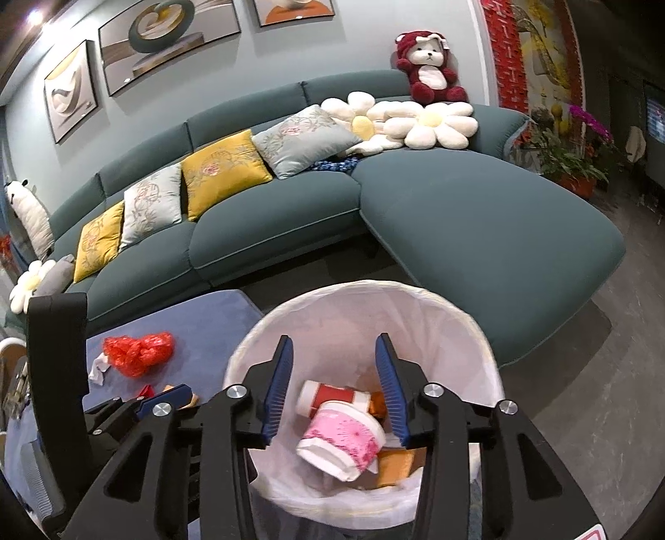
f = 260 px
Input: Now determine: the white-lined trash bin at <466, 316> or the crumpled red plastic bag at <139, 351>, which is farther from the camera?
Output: the crumpled red plastic bag
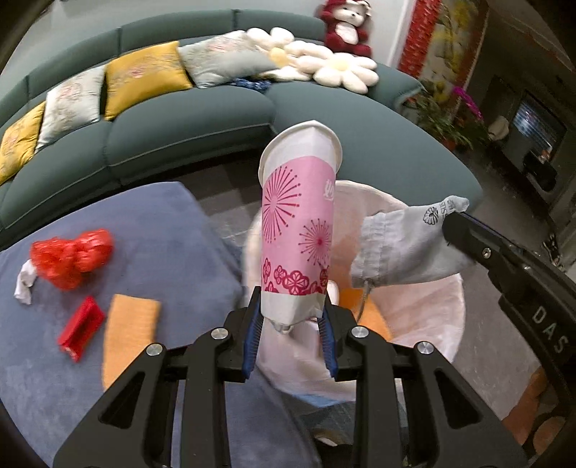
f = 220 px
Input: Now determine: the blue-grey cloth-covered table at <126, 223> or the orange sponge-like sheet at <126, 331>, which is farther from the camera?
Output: the blue-grey cloth-covered table
